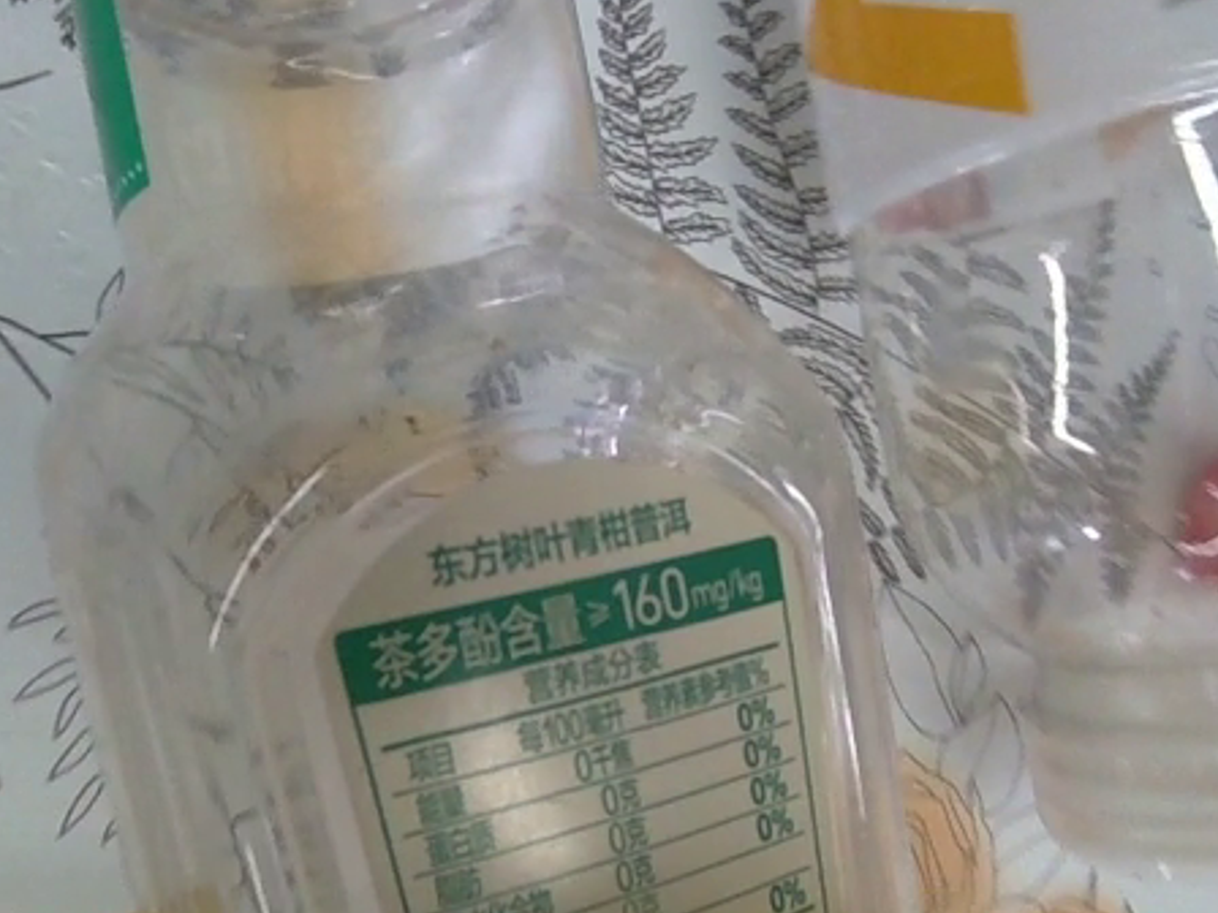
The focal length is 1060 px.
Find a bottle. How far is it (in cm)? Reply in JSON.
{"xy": [455, 544], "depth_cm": 6.5}
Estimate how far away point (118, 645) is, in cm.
11.9
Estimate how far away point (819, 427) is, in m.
0.153
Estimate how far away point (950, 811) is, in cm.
16.0
